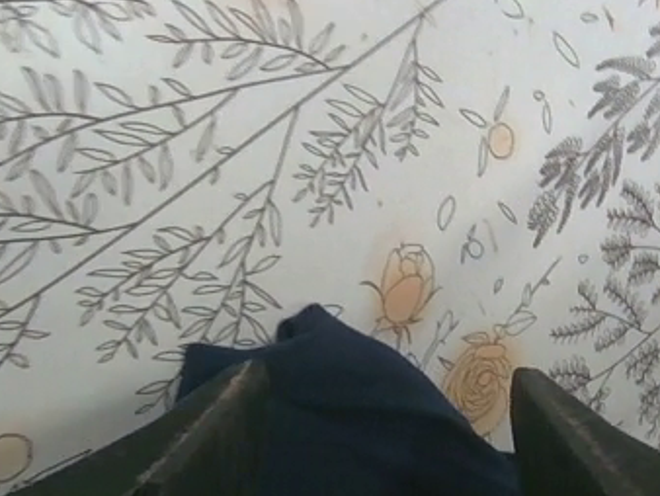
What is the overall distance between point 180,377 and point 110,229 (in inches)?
1.24

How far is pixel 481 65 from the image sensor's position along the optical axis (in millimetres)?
188

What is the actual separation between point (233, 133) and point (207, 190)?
0.040 feet

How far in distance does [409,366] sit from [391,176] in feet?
0.141

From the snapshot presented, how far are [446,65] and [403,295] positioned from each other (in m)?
0.055

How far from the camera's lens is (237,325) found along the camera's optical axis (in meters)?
0.155

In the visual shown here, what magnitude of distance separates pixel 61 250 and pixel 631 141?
6.58 inches

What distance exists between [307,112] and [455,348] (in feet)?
0.234

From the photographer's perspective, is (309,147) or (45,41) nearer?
(45,41)

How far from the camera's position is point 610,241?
0.224 m

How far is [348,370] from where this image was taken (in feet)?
0.514

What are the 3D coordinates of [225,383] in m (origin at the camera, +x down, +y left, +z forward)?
(0.023, 0.018, 0.132)

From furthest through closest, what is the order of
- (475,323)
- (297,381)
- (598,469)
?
(475,323) > (297,381) > (598,469)

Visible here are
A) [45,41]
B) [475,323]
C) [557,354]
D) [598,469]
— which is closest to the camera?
[598,469]

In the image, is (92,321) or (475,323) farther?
(475,323)

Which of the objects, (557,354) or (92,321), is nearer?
(92,321)

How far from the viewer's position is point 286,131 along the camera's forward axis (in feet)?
0.519

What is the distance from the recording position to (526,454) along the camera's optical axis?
0.134 m

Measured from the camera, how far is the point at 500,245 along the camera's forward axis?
0.197 metres

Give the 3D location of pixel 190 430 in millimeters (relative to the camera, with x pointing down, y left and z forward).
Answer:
(25, 19, 107)

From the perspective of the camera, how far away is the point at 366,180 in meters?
0.171

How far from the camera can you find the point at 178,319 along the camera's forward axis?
14.8 centimetres

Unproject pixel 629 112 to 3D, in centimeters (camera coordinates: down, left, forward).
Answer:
(-4.0, -8.9, 22.4)
